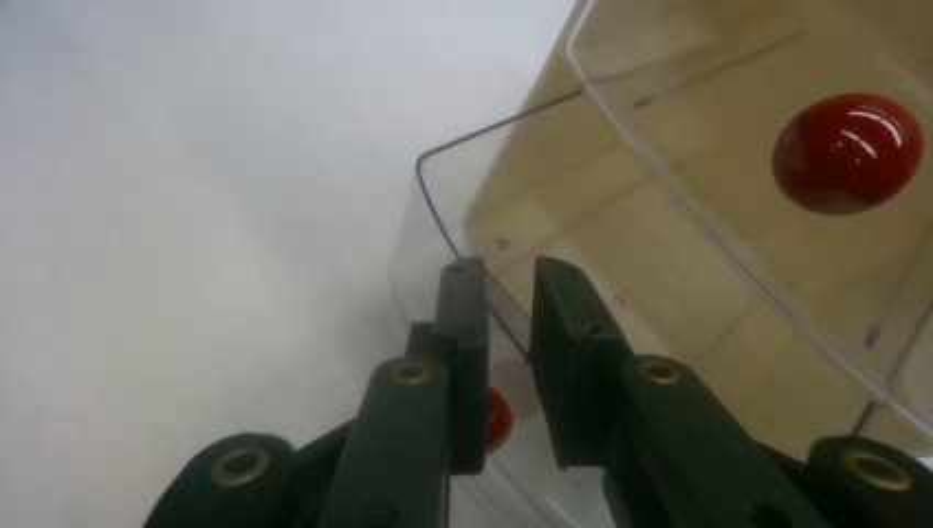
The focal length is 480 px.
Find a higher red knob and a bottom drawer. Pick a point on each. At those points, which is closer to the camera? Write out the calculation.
Higher red knob: at (848, 150), depth ≈ 6.7 cm
Bottom drawer: at (617, 245), depth ≈ 21.9 cm
Comparison: 6.7 < 21.9
Closer: higher red knob
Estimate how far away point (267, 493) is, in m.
0.052
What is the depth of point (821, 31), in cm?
18.8
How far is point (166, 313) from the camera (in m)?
0.161
